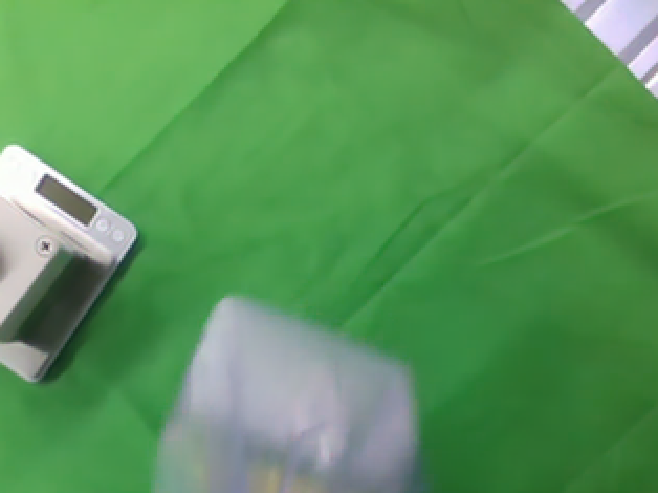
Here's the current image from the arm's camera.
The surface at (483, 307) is 0 mm above the tabletop.
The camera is 636 mm above the tabletop.
